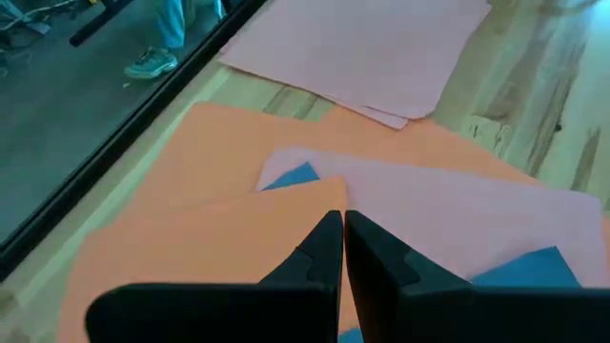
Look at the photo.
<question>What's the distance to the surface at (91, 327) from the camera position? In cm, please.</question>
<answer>3.7 cm</answer>
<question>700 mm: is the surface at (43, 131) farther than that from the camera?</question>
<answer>yes</answer>
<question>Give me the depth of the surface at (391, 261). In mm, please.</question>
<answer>68 mm</answer>
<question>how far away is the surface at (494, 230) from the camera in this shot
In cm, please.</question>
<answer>26.4 cm</answer>
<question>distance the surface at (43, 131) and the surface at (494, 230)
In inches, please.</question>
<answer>88.0 in</answer>
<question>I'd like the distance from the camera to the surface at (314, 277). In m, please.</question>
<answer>0.061 m</answer>
